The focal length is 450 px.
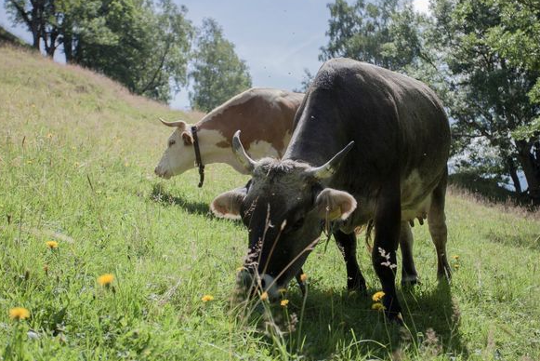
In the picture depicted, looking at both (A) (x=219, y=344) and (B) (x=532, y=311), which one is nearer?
(A) (x=219, y=344)

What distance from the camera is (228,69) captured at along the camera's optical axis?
67694mm

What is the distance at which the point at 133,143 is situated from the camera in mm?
11971

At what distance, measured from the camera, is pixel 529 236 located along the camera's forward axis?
41.9ft

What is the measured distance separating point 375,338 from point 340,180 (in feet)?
4.65

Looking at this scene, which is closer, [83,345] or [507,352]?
[83,345]

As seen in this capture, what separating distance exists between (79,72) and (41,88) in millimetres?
6808

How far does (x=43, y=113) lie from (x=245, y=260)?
31.5 ft

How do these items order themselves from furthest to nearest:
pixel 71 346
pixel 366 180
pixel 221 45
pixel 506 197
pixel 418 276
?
pixel 221 45 → pixel 506 197 → pixel 418 276 → pixel 366 180 → pixel 71 346

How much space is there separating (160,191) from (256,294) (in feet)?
15.9

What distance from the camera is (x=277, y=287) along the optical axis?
3.45 m

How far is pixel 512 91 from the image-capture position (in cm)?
2559

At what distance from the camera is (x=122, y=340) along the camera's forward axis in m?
2.37

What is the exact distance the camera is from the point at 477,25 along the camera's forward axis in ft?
91.9

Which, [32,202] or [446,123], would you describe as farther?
[446,123]

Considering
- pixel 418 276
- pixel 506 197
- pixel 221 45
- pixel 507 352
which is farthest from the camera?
pixel 221 45

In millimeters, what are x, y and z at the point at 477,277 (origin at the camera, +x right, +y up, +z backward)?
(2785, -1306, -6137)

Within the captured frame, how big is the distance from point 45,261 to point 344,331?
241cm

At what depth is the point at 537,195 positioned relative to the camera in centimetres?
2836

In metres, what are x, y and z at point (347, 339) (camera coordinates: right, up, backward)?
(0.61, -1.25, -3.58)

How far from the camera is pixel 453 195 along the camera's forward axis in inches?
769

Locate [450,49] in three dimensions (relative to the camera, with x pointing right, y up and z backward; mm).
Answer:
(11692, 8467, -29734)

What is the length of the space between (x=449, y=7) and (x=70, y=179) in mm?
30282
